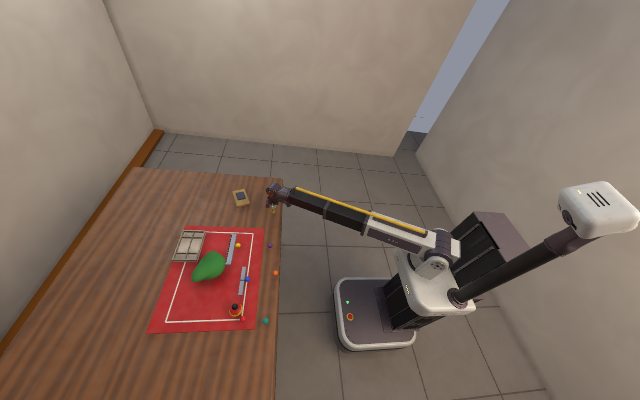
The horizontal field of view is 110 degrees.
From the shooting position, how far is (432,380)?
5.404ft

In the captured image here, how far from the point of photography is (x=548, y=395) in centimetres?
172.3

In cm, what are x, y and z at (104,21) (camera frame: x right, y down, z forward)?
(-184.5, -152.8, 193.6)

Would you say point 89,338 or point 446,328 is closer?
point 89,338

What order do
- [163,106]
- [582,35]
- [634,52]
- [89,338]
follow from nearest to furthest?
[89,338] < [634,52] < [582,35] < [163,106]

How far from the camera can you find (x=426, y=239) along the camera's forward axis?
97.2 cm

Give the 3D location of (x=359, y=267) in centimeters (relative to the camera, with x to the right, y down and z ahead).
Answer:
(37.3, 63.7, 213.4)

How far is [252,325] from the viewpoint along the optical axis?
0.982 metres

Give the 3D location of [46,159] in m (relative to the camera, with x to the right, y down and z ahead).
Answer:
(-1.845, -0.273, 1.526)

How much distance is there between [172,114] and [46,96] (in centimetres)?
124.8

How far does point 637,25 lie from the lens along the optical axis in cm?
140.7

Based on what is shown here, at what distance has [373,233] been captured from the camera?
3.392 ft

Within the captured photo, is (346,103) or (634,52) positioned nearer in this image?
(634,52)

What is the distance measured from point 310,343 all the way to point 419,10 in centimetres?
304.8

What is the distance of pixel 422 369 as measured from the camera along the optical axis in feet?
5.515

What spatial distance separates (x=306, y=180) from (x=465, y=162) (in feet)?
6.157

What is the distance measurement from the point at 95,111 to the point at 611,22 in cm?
389.3

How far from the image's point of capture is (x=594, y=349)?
1503 mm

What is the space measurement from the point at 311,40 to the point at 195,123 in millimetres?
1690

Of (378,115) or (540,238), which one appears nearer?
(540,238)

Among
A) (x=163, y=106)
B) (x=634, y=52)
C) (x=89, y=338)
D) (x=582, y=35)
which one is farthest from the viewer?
(x=163, y=106)

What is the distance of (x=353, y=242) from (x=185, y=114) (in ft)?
8.115

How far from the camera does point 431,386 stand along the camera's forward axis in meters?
1.622
